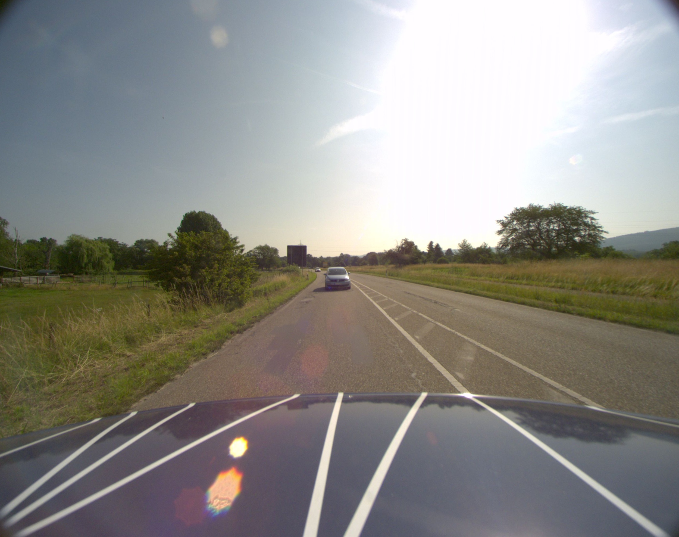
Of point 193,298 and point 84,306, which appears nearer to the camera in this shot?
point 193,298

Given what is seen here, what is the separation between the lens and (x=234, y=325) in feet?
23.3

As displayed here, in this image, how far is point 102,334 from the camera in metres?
5.32

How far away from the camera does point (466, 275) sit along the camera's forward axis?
2735 centimetres

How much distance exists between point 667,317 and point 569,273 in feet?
40.2

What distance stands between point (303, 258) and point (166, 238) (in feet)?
94.2

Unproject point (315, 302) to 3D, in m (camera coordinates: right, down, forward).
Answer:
(-1.21, 1.67, 12.04)

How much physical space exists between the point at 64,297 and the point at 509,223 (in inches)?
3204

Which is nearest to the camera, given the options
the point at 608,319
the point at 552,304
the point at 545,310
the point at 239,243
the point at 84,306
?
the point at 608,319

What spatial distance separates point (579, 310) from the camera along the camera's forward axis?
852cm

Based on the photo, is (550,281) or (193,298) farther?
(550,281)

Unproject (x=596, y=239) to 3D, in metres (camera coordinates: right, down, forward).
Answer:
(55.74, -6.15, 53.40)

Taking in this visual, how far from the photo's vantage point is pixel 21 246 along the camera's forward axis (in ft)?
178

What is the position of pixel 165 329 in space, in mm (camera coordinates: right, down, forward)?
(-4771, 1670, 6796)

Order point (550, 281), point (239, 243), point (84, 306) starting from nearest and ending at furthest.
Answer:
point (239, 243)
point (550, 281)
point (84, 306)

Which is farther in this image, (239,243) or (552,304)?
(239,243)

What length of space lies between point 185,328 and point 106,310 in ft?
56.6

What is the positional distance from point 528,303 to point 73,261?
106024mm

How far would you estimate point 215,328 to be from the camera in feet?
25.6

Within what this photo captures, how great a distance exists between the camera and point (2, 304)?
2319cm

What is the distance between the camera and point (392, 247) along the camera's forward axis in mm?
57283

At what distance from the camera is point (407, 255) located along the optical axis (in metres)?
55.2

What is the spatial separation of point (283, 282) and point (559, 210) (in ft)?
202
